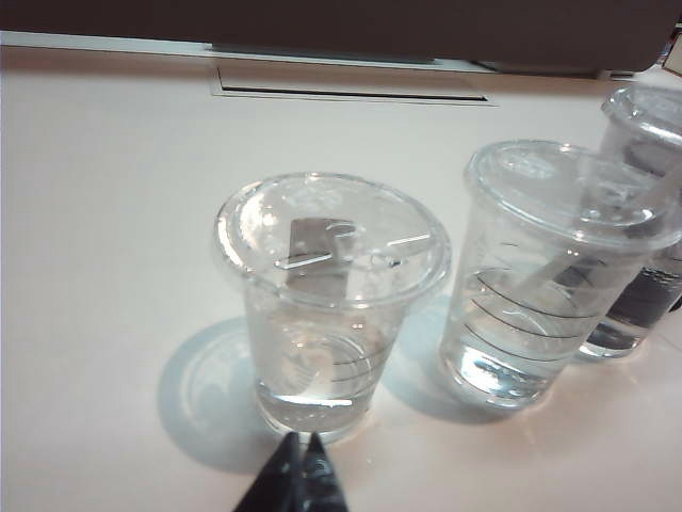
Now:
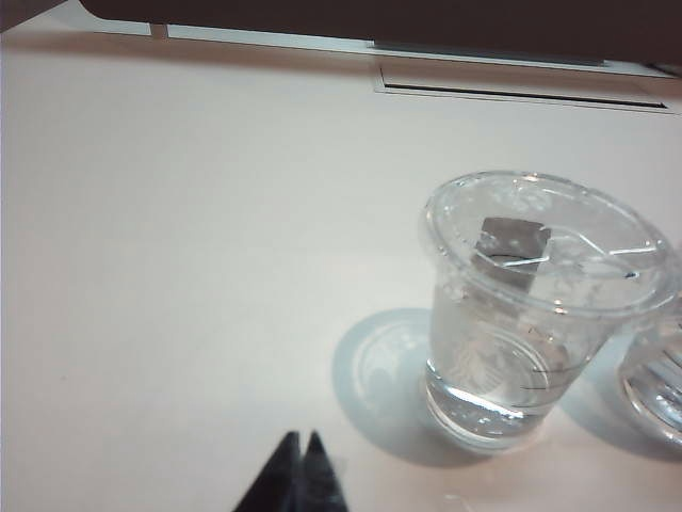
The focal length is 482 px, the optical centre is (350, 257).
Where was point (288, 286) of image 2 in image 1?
[109, 311]
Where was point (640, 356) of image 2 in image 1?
[452, 332]
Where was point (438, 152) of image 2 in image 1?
[277, 154]
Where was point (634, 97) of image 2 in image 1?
[459, 92]
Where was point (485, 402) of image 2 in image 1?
[305, 400]
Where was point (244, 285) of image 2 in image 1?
[56, 317]
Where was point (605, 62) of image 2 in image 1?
[436, 60]
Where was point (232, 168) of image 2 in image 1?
[45, 187]
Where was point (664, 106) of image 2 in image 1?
[485, 99]
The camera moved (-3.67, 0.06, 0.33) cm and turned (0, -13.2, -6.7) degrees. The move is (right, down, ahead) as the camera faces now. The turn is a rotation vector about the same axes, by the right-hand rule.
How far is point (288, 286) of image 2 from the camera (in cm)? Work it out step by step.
In image 1: (109, 311)
Lens distortion: small
Without the rotation = (109, 311) rotated by (0, 13.2, 6.7) degrees = (231, 287)
Disparity in x = 231 - 288 = -57 px
Pixels from centre = 231 - 350 = -119 px
Depth = (focal length * move right - pixels from centre * move ahead) / disparity = (482 * (-3.67) - (-119) * 0.33) / (-57) = (-1768.94 - (-39.27)) / (-57) = -1729.67 / (-57) = 30.3 cm
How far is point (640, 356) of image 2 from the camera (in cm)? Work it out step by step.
In image 1: (452, 332)
Lens distortion: small
Without the rotation = (452, 332) rotated by (0, 13.2, 6.7) degrees = (565, 357)
Disparity in x = 565 - 640 = -75 px
Pixels from centre = 565 - 350 = 215 px
Depth = (focal length * move right - pixels from centre * move ahead) / disparity = (482 * (-3.67) - 215 * 0.33) / (-75) = (-1768.94 - 70.95) / (-75) = -1839.89 / (-75) = 24.5 cm
